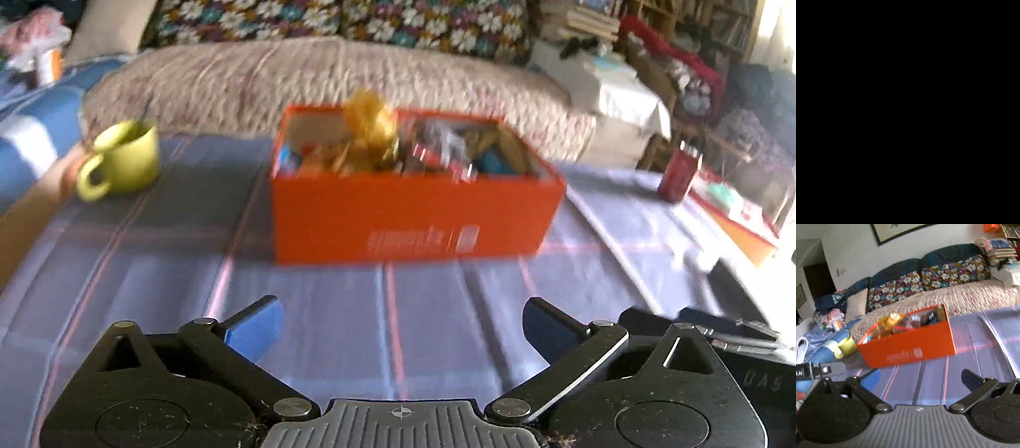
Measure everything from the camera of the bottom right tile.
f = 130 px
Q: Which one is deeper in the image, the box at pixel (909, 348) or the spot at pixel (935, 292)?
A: The spot at pixel (935, 292).
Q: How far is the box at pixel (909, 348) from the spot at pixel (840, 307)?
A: 173.6 centimeters.
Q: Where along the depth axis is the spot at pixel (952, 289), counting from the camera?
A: 105.1 centimeters.
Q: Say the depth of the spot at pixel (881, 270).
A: 177.2 centimeters.
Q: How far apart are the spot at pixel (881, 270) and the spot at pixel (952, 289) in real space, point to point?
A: 124.0 centimeters.
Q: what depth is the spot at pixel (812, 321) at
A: 246.1 centimeters.
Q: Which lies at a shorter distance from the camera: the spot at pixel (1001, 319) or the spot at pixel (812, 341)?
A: The spot at pixel (1001, 319).
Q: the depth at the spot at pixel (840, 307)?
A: 167.9 centimeters.
